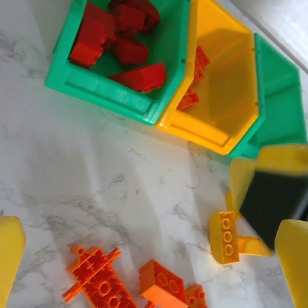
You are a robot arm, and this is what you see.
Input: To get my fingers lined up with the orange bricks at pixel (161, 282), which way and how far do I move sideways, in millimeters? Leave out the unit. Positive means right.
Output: +11
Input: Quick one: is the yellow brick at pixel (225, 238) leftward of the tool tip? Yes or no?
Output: no
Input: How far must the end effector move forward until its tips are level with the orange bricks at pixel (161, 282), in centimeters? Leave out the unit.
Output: 8.2
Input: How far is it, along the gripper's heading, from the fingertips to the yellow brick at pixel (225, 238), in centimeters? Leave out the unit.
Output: 15.4
